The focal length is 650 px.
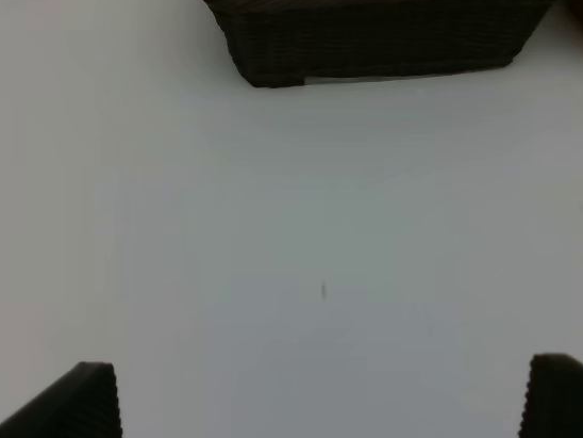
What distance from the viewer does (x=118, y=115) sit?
20.22 inches

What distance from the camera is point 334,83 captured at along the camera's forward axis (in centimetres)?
54.5

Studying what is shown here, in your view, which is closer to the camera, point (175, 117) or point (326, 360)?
point (326, 360)

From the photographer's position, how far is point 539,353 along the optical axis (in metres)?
0.389

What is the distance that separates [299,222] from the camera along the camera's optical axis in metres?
0.449

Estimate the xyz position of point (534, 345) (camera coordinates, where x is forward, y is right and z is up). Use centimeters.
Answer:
(39.2, 14.6, -7.6)

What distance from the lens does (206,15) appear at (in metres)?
0.602

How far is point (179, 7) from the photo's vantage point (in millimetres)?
608

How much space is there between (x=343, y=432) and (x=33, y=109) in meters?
0.347

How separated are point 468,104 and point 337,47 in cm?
11.9

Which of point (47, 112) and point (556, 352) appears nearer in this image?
point (556, 352)

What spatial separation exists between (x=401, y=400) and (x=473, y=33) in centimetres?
29.3

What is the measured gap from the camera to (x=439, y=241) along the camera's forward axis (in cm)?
44.2

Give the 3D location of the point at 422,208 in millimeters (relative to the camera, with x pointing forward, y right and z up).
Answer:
(460, 94, 8)

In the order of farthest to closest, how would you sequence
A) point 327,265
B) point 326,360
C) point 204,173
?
point 204,173
point 327,265
point 326,360

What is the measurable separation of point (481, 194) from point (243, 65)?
0.700ft

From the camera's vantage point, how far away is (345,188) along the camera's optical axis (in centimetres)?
47.0
